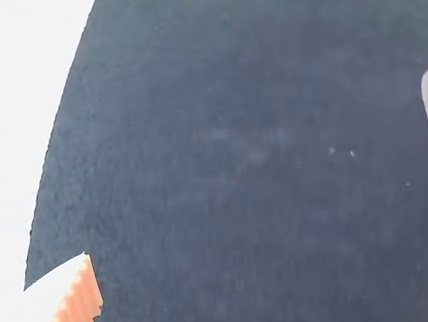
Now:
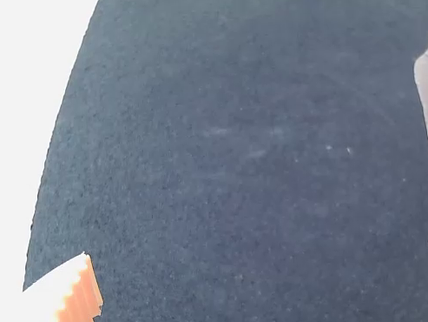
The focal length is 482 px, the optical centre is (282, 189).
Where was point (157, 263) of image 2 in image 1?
[158, 270]
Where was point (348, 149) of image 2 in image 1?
[351, 153]
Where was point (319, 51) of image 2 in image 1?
[322, 52]
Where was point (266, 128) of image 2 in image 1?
[268, 131]
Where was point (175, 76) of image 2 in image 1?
[176, 76]
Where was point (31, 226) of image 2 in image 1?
[30, 232]
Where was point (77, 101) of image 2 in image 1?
[76, 102]
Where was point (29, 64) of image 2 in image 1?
[27, 63]
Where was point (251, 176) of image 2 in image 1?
[252, 181]
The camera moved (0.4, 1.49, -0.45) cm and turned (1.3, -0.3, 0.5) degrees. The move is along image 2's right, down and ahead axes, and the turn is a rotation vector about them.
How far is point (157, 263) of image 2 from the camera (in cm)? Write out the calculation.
Match in image 1: (158, 270)
Lens distortion: too large to triangulate
Estimated depth ≈ 38.7 cm
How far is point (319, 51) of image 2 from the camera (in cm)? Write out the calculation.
Match in image 1: (322, 52)
Lens distortion: too large to triangulate
Estimated depth ≈ 53.4 cm
